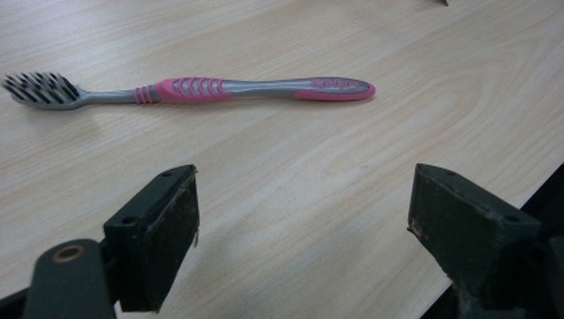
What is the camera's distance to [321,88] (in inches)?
6.15

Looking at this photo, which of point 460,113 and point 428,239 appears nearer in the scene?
point 428,239

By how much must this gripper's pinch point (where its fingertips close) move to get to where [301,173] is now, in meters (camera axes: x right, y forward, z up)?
(-0.001, 0.023, 0.001)

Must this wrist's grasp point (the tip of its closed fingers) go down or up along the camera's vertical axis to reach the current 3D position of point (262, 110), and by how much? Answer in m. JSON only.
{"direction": "up", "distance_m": 0.034}

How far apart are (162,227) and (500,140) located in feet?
0.574

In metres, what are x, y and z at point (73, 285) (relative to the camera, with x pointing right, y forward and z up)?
(-0.037, 0.051, -0.022)

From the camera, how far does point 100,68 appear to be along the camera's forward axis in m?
0.163

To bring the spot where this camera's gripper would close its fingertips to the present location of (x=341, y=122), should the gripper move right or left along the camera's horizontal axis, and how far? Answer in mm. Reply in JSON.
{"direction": "right", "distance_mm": 22}

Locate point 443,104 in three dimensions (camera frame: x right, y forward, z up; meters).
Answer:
(0.095, 0.169, 0.033)

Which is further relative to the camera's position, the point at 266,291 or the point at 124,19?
the point at 124,19

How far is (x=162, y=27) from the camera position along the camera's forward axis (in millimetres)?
187

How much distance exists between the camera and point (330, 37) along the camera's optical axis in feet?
0.637

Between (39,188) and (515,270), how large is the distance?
0.167 m

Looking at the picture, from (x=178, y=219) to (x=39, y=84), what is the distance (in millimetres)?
123

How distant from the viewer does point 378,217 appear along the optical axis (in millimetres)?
127

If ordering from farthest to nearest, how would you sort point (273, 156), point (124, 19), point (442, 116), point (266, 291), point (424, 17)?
1. point (424, 17)
2. point (124, 19)
3. point (442, 116)
4. point (273, 156)
5. point (266, 291)

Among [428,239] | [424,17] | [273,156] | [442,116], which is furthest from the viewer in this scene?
[424,17]

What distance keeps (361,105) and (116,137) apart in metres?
0.129

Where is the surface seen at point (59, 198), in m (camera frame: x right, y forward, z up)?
(-0.095, 0.121, -0.017)

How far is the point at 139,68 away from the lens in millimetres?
166

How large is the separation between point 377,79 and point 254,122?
82 millimetres

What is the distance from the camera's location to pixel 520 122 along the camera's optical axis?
16.6 centimetres

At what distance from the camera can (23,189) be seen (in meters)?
0.122

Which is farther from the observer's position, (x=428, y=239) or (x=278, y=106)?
(x=278, y=106)

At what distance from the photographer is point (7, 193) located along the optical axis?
0.121 meters

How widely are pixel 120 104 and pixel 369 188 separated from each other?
134mm

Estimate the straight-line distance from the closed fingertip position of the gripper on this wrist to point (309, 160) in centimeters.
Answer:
2.9
